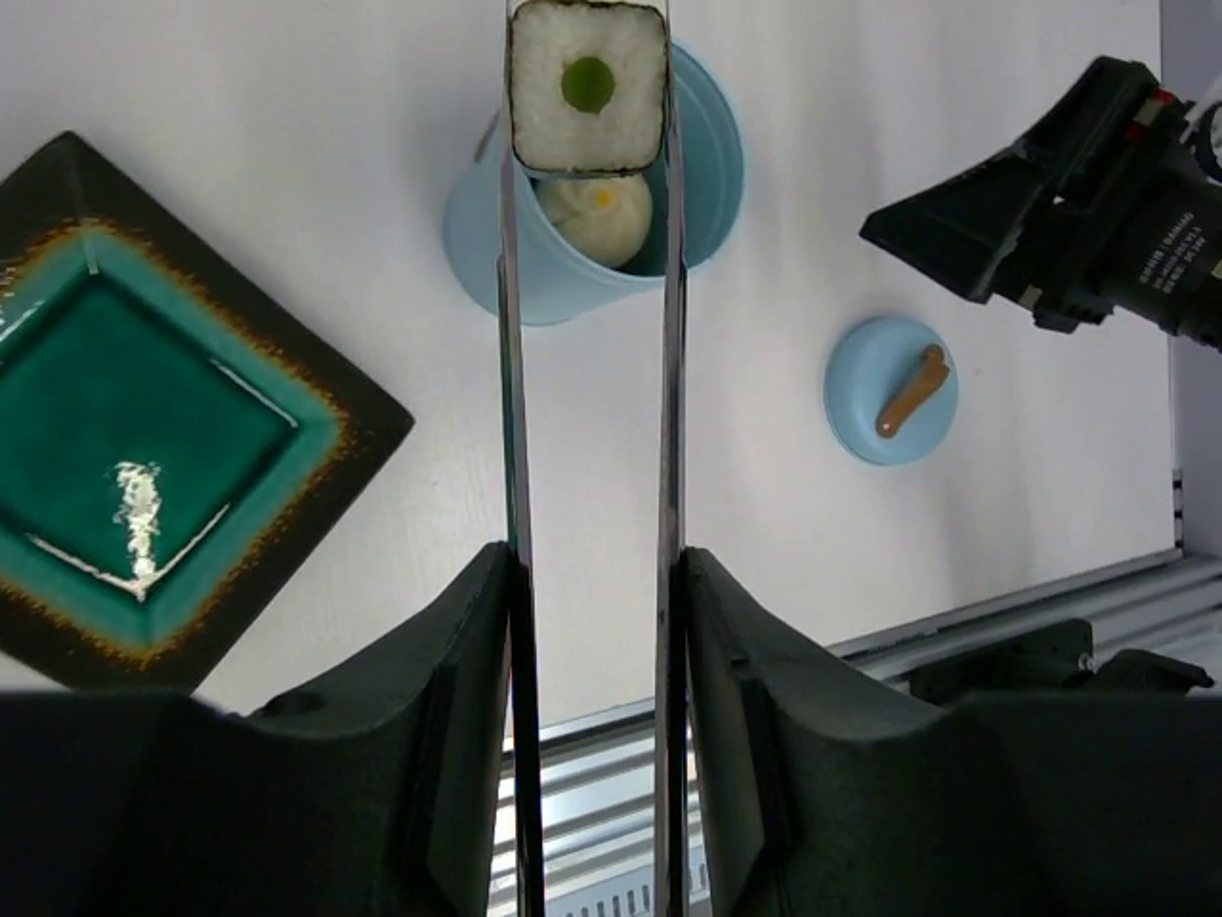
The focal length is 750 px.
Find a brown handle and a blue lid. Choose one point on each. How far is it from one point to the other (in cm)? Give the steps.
Brown handle: pixel (930, 377), depth ≈ 51.9 cm
Blue lid: pixel (875, 362), depth ≈ 52.2 cm
Difference in the image plane ≈ 4.0 cm
Depth difference = 52.2 - 51.9 = 0.3 cm
Total distance = √(difference in the image plane² + depth difference²) = √(4.0² + 0.3²) = 4.0 cm
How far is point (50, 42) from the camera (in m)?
0.350
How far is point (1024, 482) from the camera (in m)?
0.616
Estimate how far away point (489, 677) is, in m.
0.105
